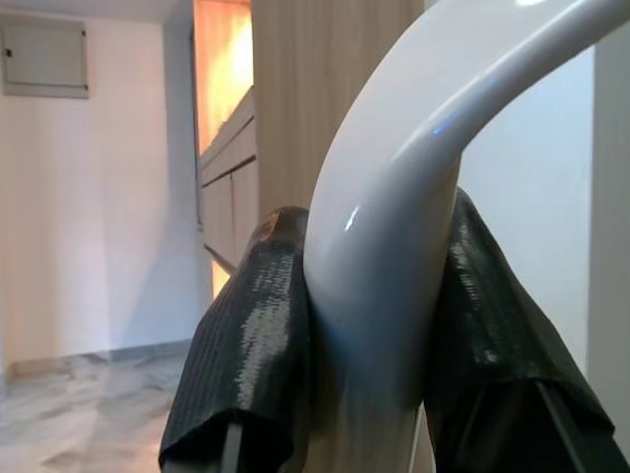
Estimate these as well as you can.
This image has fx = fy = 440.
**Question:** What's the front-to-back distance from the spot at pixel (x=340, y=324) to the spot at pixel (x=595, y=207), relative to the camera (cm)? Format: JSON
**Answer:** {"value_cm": 68.1}

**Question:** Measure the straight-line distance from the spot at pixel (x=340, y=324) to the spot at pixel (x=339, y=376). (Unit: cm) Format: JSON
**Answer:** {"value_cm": 0.9}

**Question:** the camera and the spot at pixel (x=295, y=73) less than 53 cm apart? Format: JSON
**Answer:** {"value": false}

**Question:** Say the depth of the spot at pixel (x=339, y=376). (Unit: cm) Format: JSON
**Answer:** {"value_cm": 6.7}

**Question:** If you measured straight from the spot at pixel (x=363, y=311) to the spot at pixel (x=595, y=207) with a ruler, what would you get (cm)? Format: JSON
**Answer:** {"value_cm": 82.9}

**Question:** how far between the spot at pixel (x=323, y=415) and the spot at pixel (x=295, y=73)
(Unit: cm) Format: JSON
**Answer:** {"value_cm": 99.4}

